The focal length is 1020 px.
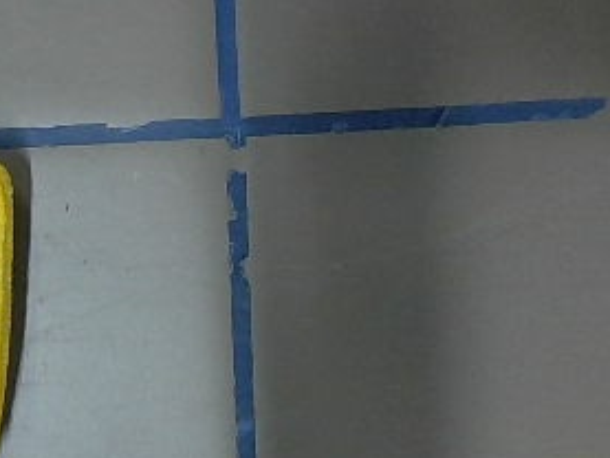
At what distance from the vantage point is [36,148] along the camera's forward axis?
0.493 metres

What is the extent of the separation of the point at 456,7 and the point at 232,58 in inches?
4.36

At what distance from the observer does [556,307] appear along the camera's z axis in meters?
0.539

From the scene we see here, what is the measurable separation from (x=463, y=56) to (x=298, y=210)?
10.9 cm

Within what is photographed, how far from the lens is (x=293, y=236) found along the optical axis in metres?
0.516

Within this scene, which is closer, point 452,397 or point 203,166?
point 203,166

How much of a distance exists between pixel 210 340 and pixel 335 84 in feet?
0.466

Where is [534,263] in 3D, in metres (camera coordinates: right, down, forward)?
(0.113, 0.017, 0.534)

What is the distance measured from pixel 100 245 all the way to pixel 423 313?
0.549ft

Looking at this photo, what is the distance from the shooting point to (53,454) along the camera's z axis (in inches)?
20.32

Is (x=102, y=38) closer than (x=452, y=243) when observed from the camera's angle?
Yes

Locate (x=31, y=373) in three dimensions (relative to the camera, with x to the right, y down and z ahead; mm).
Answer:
(-139, 74, 509)

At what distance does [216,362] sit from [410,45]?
184mm

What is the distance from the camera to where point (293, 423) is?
20.86 inches

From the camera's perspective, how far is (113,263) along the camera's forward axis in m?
0.506

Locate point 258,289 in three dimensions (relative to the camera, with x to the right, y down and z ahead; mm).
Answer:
(-23, 31, 517)

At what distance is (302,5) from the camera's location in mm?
500

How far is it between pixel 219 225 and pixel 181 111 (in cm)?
6.0

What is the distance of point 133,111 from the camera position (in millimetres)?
496

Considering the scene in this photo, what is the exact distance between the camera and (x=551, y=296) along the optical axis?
53.8cm
